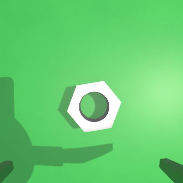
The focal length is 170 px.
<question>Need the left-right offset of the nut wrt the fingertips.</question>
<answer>0.6 centimeters to the right.</answer>
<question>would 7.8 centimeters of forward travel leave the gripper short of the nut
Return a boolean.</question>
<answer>False</answer>
